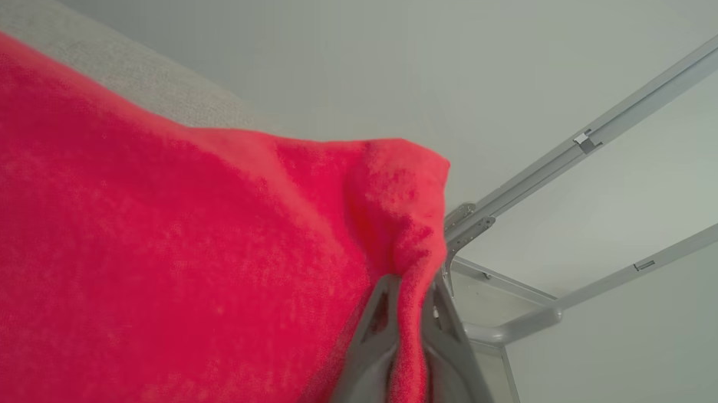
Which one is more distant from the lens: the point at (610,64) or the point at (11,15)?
point at (610,64)
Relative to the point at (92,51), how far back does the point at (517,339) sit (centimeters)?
50.0
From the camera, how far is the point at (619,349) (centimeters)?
56.6
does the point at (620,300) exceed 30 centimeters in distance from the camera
yes
